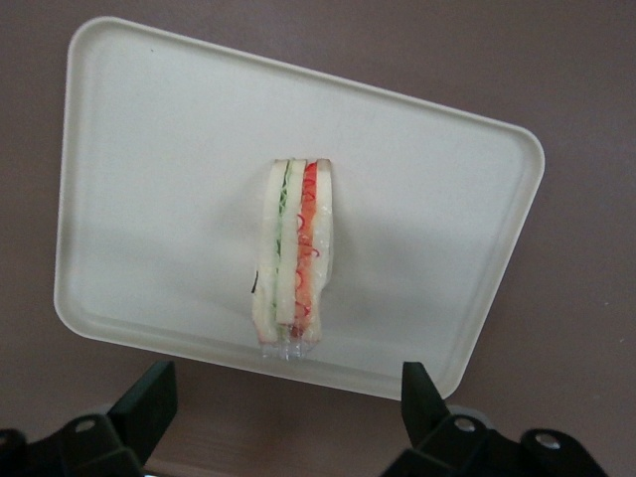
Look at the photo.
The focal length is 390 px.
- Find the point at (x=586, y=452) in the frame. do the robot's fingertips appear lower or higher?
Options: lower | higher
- higher
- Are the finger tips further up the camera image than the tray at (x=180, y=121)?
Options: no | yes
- no
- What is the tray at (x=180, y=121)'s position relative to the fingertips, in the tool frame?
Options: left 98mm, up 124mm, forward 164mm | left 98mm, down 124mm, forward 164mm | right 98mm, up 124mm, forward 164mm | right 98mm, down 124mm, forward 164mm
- left 98mm, up 124mm, forward 164mm
